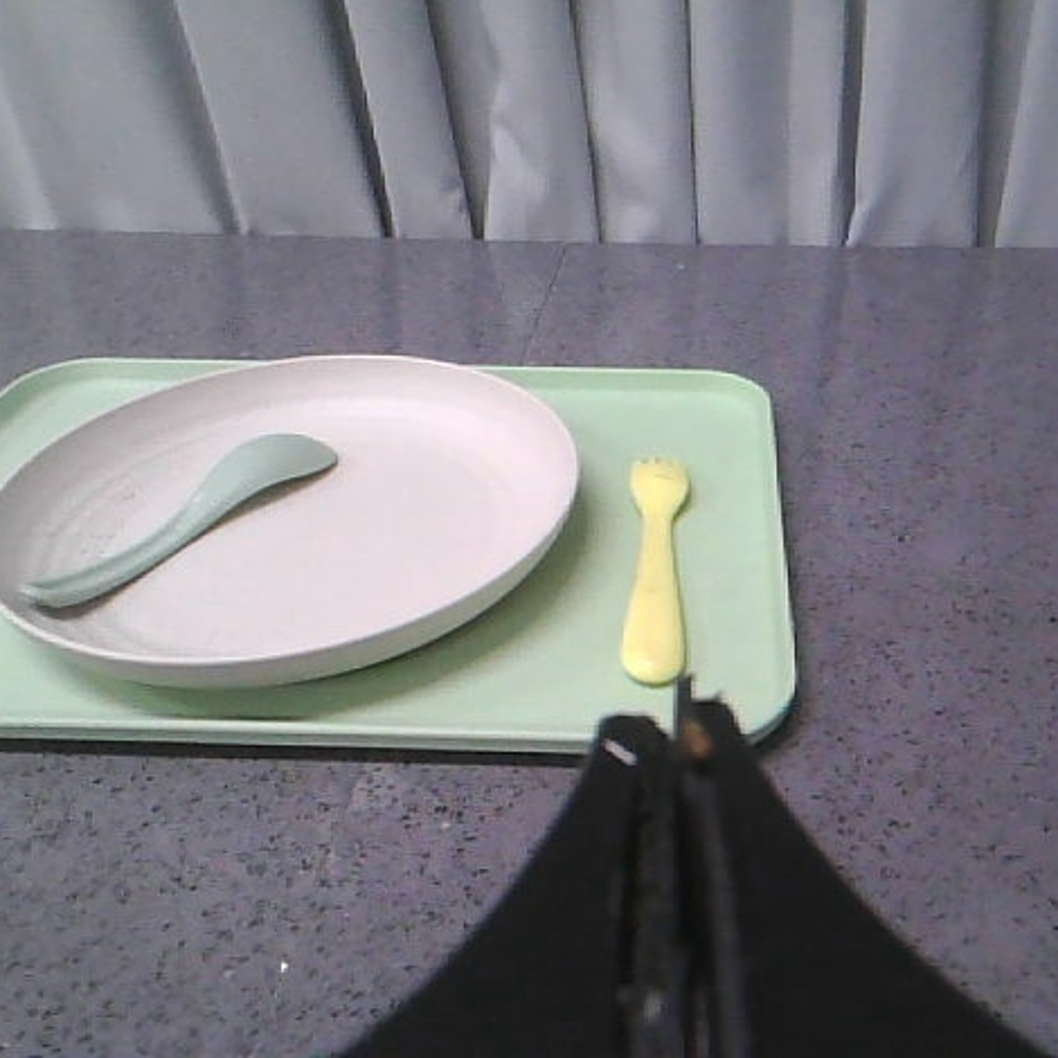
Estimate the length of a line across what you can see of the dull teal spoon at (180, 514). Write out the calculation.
Physical size ≈ 13.2 cm
Edges: (28, 602), (314, 439)
Size in the image = √((314 − 28)² + (602 − 439)²) = 329 px
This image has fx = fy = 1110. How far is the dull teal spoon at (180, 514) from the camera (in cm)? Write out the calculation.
Depth = focal length × physical size / size in the image = 1110 × 13.2 / 329 = 44.5 cm
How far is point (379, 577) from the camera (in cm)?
42.5
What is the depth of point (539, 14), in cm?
69.6
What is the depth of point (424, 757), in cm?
35.3
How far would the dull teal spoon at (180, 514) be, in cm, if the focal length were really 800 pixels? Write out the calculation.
Depth = focal length × physical size / size in the image = 800 × 13.2 / 329 = 32.1 cm
